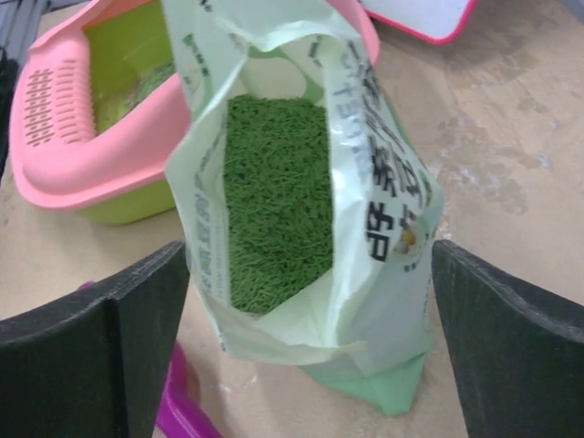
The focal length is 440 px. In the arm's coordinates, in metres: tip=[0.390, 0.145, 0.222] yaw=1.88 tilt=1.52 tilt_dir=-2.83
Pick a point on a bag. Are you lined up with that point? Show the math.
Bag: at (373, 368)
Where the gripper would land if lowered vertically: (351, 370)
Offset right in the image ≈ 0.014 m
Offset up in the image ≈ 0.001 m
Image right, in the arm's axes = (cos(yaw), sin(yaw)) = (cos(1.88), sin(1.88)) = (-0.304, 0.953)
Image up, in the arm's axes = (-sin(yaw), cos(yaw)) = (-0.953, -0.304)
Move = offset right · image right + offset up · image up = 0.014 · (-0.304, 0.953) + 0.001 · (-0.953, -0.304) = (-0.005, 0.013) m
Goal = tip + move = (0.390, 0.145) + (-0.005, 0.013) = (0.385, 0.158) m
Distance to move = √((-0.005)² + 0.013²) = 0.014 m
Lined up (within 0.02 m)? 0.014 < 0.02, so yes
